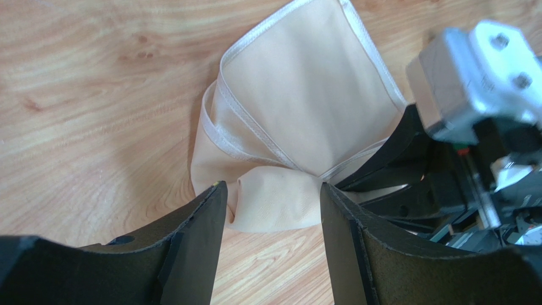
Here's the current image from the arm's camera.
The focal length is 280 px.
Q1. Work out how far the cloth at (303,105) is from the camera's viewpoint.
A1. The camera is 25.0cm from the cloth at (303,105).

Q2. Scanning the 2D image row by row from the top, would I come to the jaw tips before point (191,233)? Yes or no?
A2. Yes.

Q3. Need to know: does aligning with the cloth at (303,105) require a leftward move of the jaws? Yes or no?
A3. No.

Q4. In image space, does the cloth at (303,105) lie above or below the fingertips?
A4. The cloth at (303,105) appears above the fingertips in the picture.

